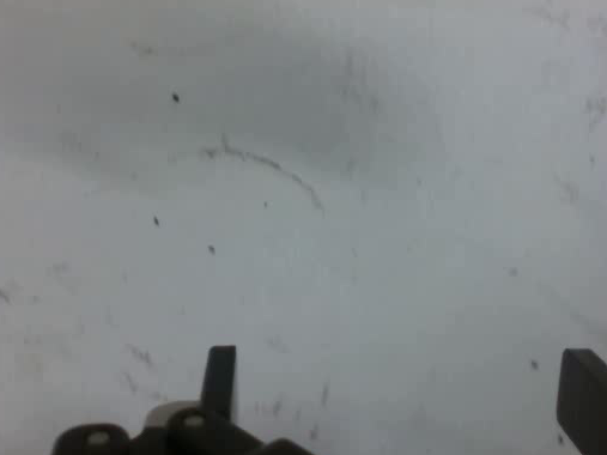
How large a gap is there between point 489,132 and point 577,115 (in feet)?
0.117

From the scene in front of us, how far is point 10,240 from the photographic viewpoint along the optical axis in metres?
0.272

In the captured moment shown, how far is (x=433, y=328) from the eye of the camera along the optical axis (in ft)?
0.966

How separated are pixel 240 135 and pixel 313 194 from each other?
0.119 feet

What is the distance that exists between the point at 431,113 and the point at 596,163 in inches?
2.73

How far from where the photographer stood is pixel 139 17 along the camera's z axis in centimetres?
27.0

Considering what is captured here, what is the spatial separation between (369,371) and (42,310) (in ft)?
0.430

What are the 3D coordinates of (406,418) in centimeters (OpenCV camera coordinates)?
(4.2, 7.8, 29.7)

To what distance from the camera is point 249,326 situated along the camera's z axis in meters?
0.286

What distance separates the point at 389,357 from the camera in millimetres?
294

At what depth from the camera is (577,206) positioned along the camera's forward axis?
0.295 m

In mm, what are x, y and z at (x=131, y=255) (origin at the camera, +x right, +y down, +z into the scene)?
(-67, 11, 278)

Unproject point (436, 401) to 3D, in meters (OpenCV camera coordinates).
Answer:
(0.054, 0.071, 0.298)

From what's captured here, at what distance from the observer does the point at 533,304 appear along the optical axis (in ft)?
0.977

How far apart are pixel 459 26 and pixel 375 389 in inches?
5.77

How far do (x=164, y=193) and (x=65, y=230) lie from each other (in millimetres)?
40

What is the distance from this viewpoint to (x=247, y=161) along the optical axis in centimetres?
27.9

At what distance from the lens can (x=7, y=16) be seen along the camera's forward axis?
0.264m
